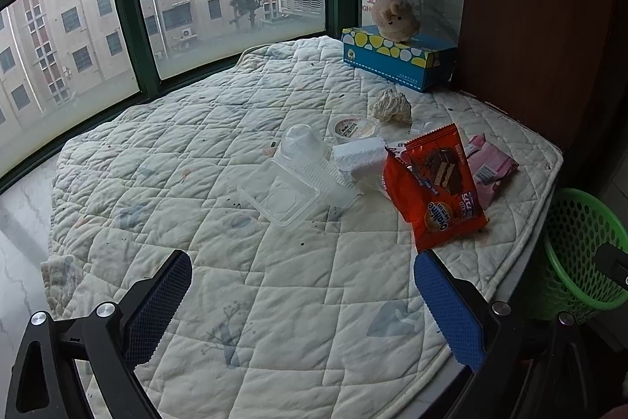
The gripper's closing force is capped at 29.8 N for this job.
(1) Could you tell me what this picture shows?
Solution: A two-fingered gripper reaches over a pale quilted cover by a window, with a red snack bag, clear plastic packaging, a pink packet and other small items lying on it.
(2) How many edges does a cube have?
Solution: Twelve
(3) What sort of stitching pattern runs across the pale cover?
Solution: A quilted diamond pattern
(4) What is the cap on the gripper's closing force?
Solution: 29.8 N
(5) How much jaw opening does the white foam block at (359, 159) require? Use mm.
Solution: 59 mm
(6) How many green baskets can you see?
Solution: One
(7) Is it the small round tub at (352, 129) or the blue tissue box at (399, 58) that's farther from the camera?
Solution: the blue tissue box
